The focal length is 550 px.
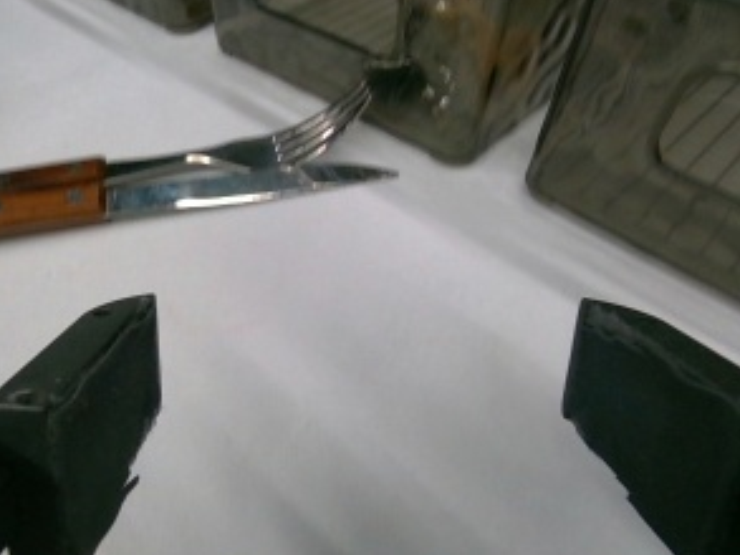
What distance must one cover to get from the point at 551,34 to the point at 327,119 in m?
0.09

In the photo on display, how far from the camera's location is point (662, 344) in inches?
3.20

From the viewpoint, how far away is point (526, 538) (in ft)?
0.42

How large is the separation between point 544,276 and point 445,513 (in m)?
0.08

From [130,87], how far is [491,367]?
20.7 cm

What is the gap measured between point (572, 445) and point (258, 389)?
8.2 cm

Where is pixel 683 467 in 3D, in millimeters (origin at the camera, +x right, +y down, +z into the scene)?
(40, 25, 75)

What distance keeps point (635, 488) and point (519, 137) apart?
17.0cm

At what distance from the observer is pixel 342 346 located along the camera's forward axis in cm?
15.9

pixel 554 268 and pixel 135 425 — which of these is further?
pixel 554 268

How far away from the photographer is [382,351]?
0.16 meters

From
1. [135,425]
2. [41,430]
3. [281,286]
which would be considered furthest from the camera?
[281,286]

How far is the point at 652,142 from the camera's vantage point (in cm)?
16.3

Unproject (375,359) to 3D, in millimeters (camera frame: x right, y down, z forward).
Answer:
(1, 23, 157)

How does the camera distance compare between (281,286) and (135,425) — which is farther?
(281,286)

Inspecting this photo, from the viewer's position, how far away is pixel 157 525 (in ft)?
0.40

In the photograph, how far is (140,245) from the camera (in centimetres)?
18.2

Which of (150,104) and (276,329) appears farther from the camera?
(150,104)

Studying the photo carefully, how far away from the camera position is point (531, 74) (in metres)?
0.21

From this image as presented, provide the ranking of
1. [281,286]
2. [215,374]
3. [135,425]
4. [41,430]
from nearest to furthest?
1. [41,430]
2. [135,425]
3. [215,374]
4. [281,286]

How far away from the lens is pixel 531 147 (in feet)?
0.73

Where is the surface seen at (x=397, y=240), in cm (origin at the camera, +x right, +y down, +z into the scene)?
(0.9, -1.2, 18.8)
